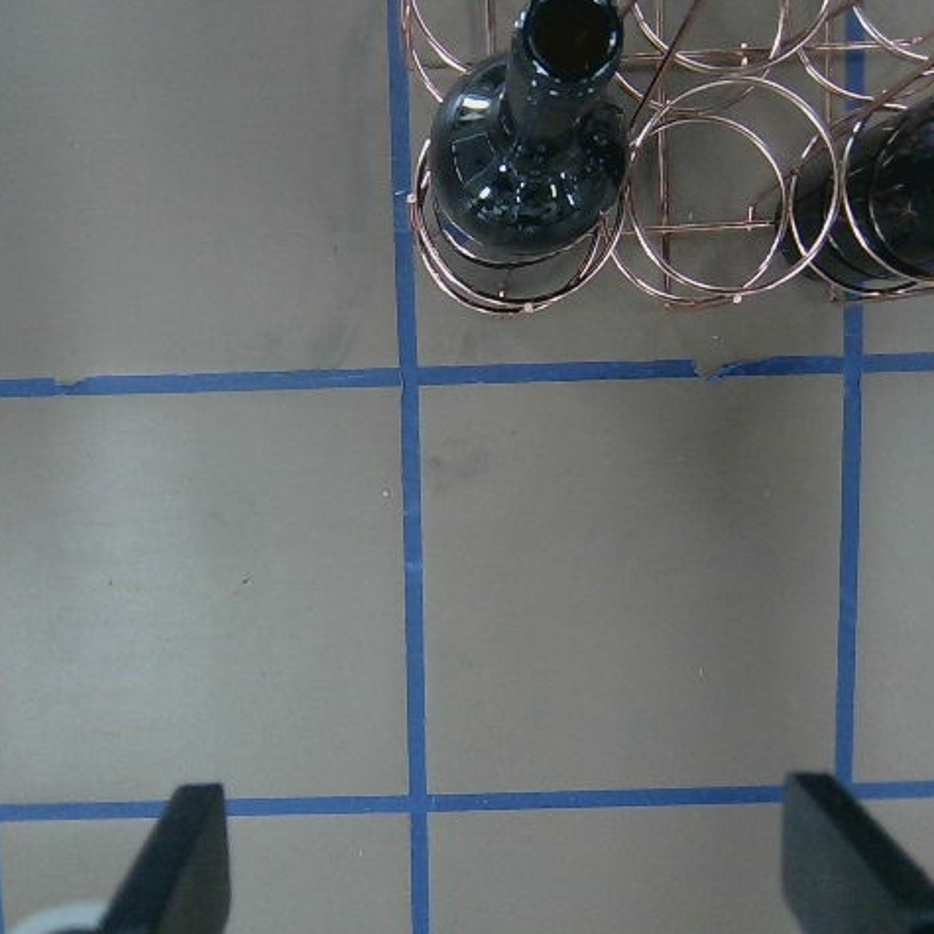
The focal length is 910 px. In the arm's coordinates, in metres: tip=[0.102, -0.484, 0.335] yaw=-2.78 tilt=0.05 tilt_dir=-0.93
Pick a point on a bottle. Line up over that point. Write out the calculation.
Bottle: at (529, 142)
Where the gripper would land: (465, 542)
Error right in the image ≈ 0.019 m
Error up in the image ≈ 0.152 m
Image right, in the arm's axes = (cos(yaw), sin(yaw)) = (cos(-2.78), sin(-2.78)) = (-0.935, -0.354)
Image up, in the arm's axes = (-sin(yaw), cos(yaw)) = (0.354, -0.935)
Move = error right · image right + error up · image up = 0.019 · (-0.935, -0.354) + 0.152 · (0.354, -0.935) = (0.036, -0.149) m
Goal = tip + move = (0.102, -0.484) + (0.036, -0.149) = (0.138, -0.633) m
Distance to move = √(0.036² + (-0.149)²) = 0.153 m
Lined up already (within 0.02 m)? 0.153 ≥ 0.02, so no
